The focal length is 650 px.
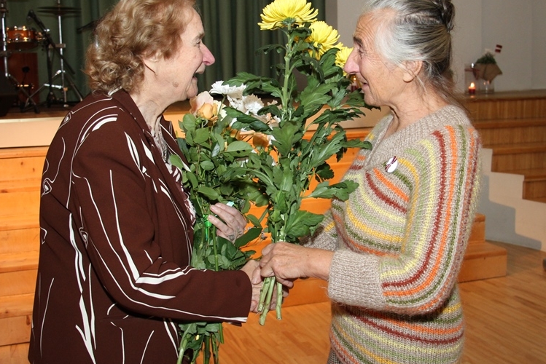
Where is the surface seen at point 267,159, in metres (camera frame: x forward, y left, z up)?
(1.38, 0.01, 0.05)

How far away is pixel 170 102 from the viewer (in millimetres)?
1534

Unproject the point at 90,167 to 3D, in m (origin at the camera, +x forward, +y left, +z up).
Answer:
(1.23, 0.34, 0.03)

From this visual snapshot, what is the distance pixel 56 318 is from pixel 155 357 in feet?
0.72

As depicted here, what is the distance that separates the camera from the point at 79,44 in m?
7.45

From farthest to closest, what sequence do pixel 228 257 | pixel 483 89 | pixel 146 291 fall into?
pixel 483 89
pixel 228 257
pixel 146 291

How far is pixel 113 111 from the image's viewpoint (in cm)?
132

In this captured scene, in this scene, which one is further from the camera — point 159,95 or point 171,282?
point 159,95

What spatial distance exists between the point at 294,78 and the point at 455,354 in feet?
2.36

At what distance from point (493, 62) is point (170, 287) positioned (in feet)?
23.9

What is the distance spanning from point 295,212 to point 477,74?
22.9ft

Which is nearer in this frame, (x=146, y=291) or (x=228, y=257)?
(x=146, y=291)

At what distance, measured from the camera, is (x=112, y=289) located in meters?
1.25

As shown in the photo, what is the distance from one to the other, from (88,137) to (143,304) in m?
0.34

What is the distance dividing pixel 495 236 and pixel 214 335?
173 inches

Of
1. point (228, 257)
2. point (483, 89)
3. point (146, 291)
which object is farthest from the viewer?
point (483, 89)

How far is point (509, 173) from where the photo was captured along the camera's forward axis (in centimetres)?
534

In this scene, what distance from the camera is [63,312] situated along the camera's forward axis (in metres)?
1.35

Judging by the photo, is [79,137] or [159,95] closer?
[79,137]

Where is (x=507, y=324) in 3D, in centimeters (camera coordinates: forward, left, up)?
(362, -131, -79)

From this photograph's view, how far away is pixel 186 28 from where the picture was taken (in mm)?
1473

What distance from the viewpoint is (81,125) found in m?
1.30

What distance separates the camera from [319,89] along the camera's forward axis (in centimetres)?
136
